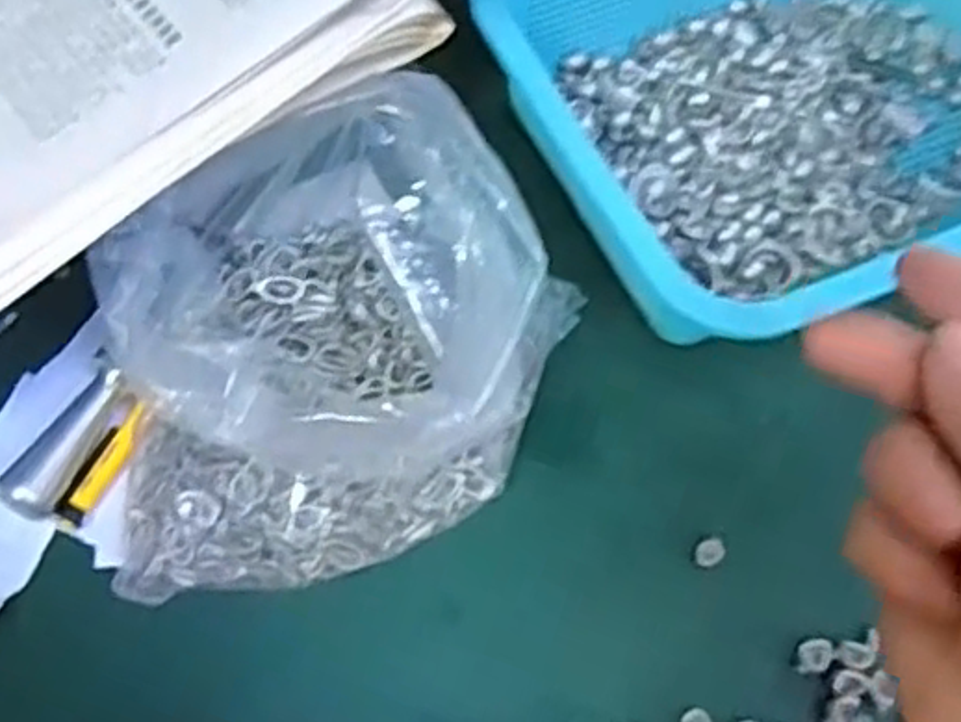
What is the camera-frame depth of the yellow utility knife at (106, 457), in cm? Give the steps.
Edges: (143, 406), (65, 520)
True size across the line of sight: about 5.2 cm
Apparent size = sqrt((143 - 65)^2 + (520 - 406)^2) = 138 px
Focal length: about 1100 px
Distance from the camera = focal length * true size / apparent size = 1100 * 5.2 / 138 = 41.4 cm
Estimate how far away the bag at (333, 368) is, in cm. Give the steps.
Edges: (350, 91), (346, 577)
True size across the line of sight: about 17.0 cm
Apparent size = sqrt((350 - 346)^2 + (577 - 91)^2) = 486 px
Distance from the camera = focal length * true size / apparent size = 1100 * 17.0 / 486 = 38.5 cm
